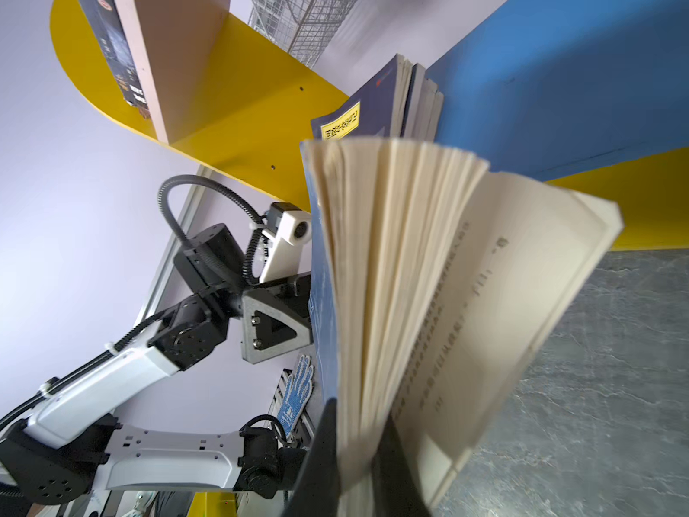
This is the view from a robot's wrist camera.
Operator: ok so the surface at 357,96 and the surface at 150,22, which one is further away from the camera in this shot
Robot: The surface at 357,96.
Operator: Find which of the surface at 563,432 and the surface at 665,32 lies farther from the camera.
Robot: The surface at 563,432.
Operator: Camera distance of the surface at 318,171?
Robot: About 2.7 inches.
Operator: I'd like the distance from the camera to the surface at 341,427.
Robot: About 3.1 inches.
Operator: How far would I have to move to get from the surface at 563,432 to the surface at 340,403 in a straight line?
Robot: About 11.1 inches.
Operator: How far off is the surface at 340,403 from whoever took this picture?
Robot: About 3.0 inches.
Operator: Distance from the surface at 341,427 to the surface at 357,96?
Robot: About 14.3 inches.
